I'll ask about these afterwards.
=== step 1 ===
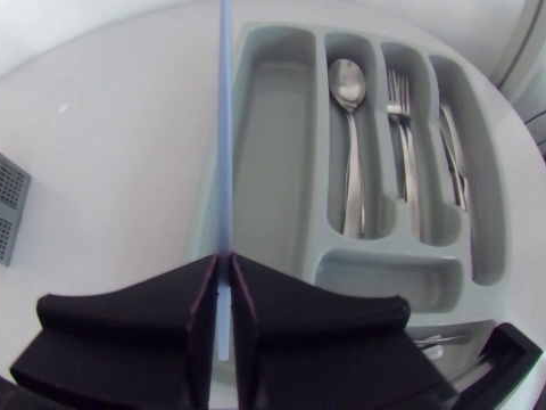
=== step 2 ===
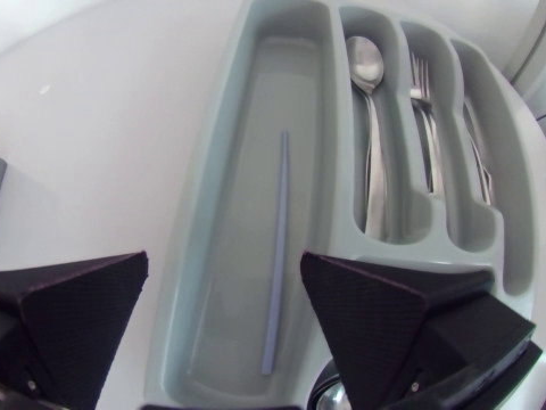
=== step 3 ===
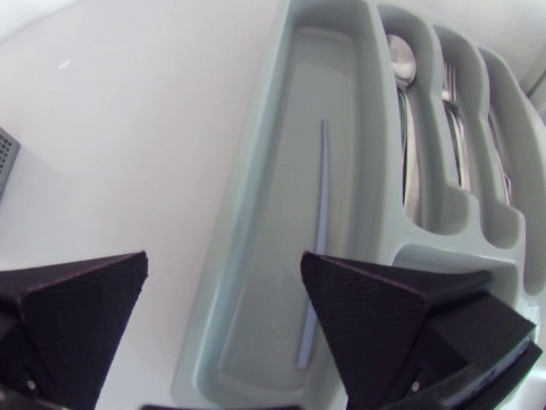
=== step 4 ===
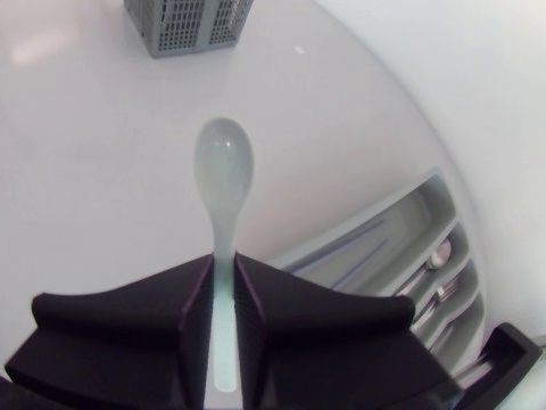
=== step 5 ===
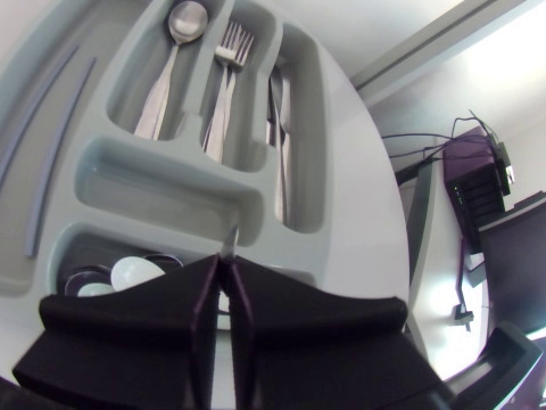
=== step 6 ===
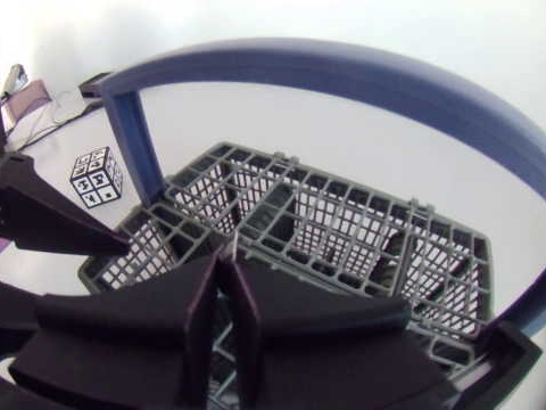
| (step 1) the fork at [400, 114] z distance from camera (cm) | 26 |
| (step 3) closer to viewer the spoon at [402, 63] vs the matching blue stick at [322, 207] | matching blue stick |
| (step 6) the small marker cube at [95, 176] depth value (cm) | 29 |
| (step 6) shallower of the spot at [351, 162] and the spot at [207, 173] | spot at [207, 173] |
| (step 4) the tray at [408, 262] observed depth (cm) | 28 |
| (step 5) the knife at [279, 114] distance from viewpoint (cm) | 27 |
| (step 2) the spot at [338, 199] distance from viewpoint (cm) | 14 |
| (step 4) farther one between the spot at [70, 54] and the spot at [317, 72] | spot at [317, 72] |
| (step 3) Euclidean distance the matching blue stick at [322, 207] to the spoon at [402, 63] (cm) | 17 |
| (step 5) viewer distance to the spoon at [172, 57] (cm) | 21 |
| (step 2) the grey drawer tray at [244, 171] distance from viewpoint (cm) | 19 |
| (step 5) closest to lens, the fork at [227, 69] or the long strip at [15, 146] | long strip |
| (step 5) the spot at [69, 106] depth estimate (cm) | 14 |
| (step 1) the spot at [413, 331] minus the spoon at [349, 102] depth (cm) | -9 |
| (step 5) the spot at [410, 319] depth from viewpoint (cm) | 40 |
